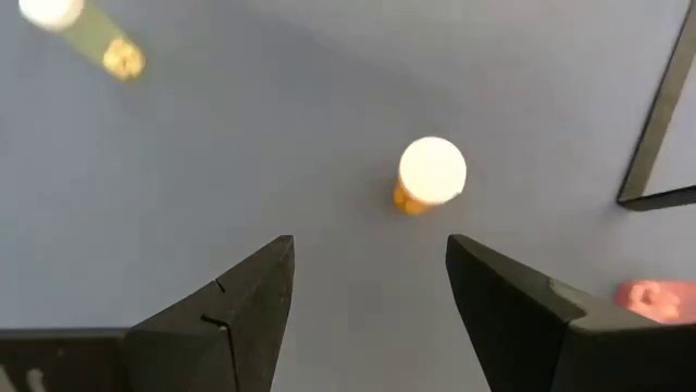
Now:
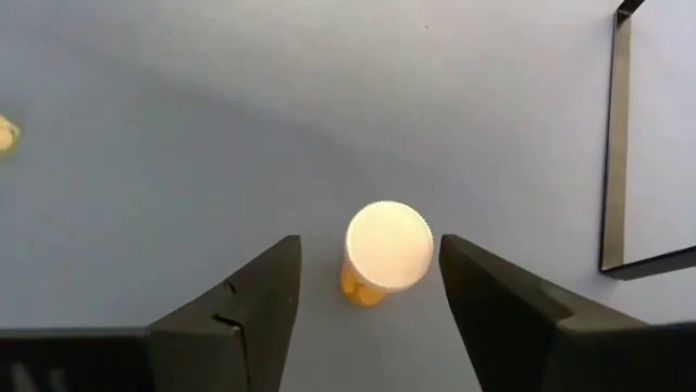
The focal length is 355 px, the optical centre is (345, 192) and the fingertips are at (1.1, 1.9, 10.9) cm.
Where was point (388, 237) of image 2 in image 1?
[429, 162]
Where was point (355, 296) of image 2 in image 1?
[402, 206]
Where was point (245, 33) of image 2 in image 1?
out of view
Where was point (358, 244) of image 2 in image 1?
[407, 169]
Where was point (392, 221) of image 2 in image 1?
[434, 151]
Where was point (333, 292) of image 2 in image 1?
[385, 201]
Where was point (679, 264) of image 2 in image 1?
[687, 199]
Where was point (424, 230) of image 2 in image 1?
[461, 162]
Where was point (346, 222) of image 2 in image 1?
[401, 149]
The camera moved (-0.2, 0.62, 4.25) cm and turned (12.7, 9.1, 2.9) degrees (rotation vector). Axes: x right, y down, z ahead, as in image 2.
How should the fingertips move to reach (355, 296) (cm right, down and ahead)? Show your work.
In image 1: (402, 206)
Lens distortion: small
Corrected for the turn = (402, 206) rotated by (-12.7, -9.1, -2.9) degrees = (349, 285)
Disparity in y = 285 − 296 = -11 px
Pixels from centre = 285 − 192 = 93 px
Depth = (focal length × move down − pixels from centre × move ahead) ÷ disparity = (355 × 0.62 − 93 × 4.25) ÷ (-11) = (220.1 − 395.25) ÷ (-11) = -175.15 ÷ (-11) = 15.9 cm
Right of the camera = (x − centre x) × depth ÷ focal length = (355 − 345) × 15.9 ÷ 355 = 0.4 cm
Down from the camera = (y − centre y) × depth ÷ focal length = (296 − 192) × 15.9 ÷ 355 = 4.7 cm
From the fingertips = (right, down, depth) − fingertips = (0.4, 4.7, 15.9) − (1.1, 1.9, 10.9) = (-0.7, 2.8, 5.0) cm
Between the fingers? no
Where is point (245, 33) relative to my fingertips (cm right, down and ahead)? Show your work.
In image 1: out of view, so can't triangulate
Depth ≈ 22.0 cm
Right of the camera = (x − centre x) × depth ÷ focal length = (245 − 345) × 22.0 ÷ 355 = -6.2 cm
Down from the camera = (y − centre y) × depth ÷ focal length = (33 − 192) × 22.0 ÷ 355 = -9.9 cm
From the fingertips = (right, down, depth) − fingertips = (-6.2, -9.9, 22.0) − (1.1, 1.9, 10.9) = (-7.3, -11.8, 11.1) cm
Between the fingers? no
